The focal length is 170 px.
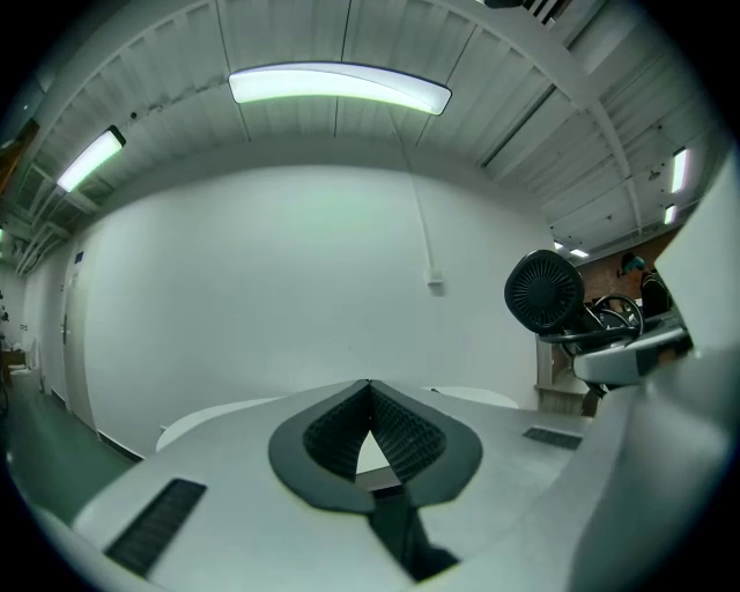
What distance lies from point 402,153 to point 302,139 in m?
0.699

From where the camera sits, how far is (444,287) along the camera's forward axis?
904mm

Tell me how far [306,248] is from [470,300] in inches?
36.42

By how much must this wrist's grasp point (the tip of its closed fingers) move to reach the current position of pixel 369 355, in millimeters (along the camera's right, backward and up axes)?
(-7, -655, -217)

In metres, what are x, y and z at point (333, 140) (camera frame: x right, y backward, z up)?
(-0.239, -0.929, 1.044)

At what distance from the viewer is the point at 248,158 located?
785mm

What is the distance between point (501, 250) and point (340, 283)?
115.6 centimetres

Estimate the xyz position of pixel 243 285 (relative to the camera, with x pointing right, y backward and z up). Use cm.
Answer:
(-57.3, -69.4, 4.9)

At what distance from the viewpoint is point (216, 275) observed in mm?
670

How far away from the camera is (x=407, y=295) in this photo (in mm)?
849

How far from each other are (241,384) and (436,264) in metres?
1.134

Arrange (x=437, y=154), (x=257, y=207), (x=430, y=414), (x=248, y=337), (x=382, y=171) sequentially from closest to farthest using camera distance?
(x=430, y=414) → (x=248, y=337) → (x=257, y=207) → (x=382, y=171) → (x=437, y=154)

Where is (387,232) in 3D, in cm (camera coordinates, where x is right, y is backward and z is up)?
(9.8, -88.4, 33.2)

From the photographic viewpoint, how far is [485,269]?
99.6 cm

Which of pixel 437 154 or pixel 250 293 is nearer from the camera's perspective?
pixel 250 293

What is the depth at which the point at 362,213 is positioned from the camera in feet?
2.863

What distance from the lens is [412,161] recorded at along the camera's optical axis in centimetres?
102.9

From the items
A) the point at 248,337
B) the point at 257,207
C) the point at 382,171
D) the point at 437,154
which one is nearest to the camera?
the point at 248,337

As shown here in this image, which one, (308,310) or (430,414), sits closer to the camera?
(430,414)

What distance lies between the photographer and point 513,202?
1.252 m

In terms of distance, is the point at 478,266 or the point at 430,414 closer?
the point at 430,414

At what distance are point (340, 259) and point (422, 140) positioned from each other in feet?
4.123

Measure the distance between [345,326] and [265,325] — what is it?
35.3 cm

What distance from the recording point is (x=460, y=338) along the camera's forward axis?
2.880ft

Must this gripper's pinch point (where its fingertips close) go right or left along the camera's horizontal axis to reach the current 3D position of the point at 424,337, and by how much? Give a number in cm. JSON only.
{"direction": "right", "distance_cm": 26.9}

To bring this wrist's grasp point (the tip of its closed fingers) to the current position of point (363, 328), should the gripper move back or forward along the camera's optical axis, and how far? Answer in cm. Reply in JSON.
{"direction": "forward", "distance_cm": 66.9}

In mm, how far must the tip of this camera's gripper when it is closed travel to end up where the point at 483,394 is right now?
721
